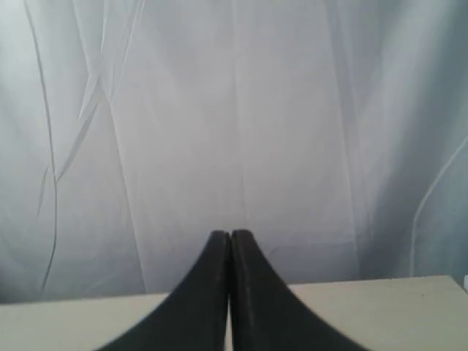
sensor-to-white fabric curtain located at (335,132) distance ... 701 mm
